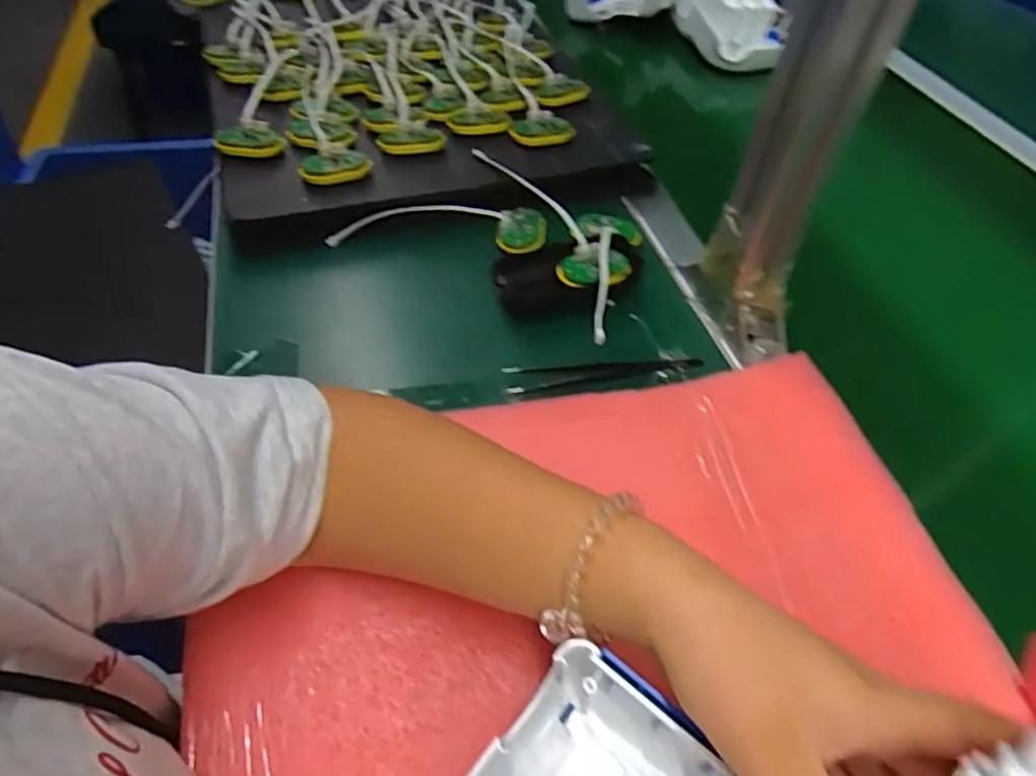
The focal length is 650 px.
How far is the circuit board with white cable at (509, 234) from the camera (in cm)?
52.6
